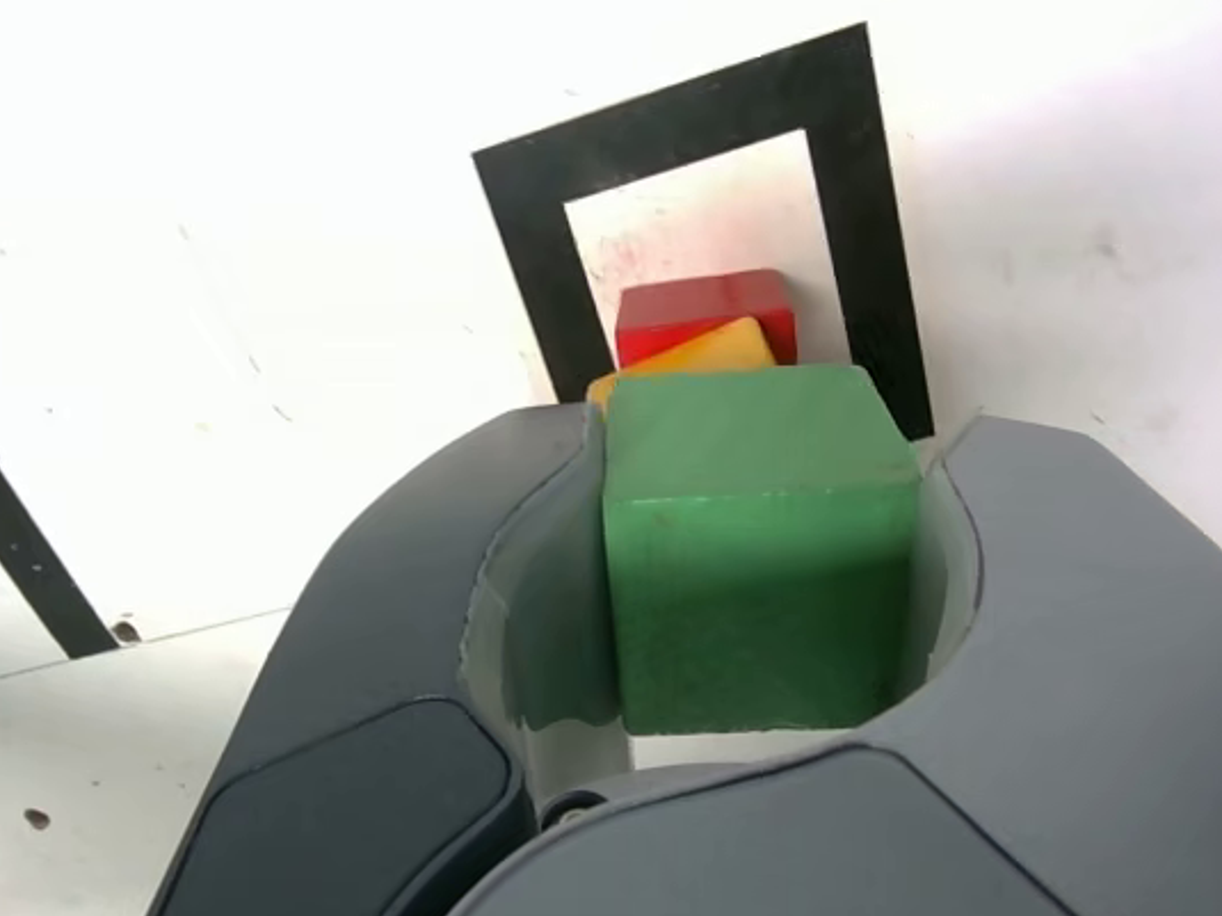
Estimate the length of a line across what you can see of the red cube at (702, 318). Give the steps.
Actual size ≈ 4.0 cm
Edges: (617, 319), (793, 317)
Apparent size = √((793 − 617)² + (319 − 317)²) = 176 px
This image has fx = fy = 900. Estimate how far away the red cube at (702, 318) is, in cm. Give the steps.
Depth = focal length × actual size ÷ apparent size = 900 × 4.0 ÷ 176 = 20.5 cm
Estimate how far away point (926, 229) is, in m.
0.223
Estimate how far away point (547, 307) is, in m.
0.237
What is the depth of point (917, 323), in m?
0.233
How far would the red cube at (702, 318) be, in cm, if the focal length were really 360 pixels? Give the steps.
Depth = focal length × actual size ÷ apparent size = 360 × 4.0 ÷ 176 = 8.2 cm
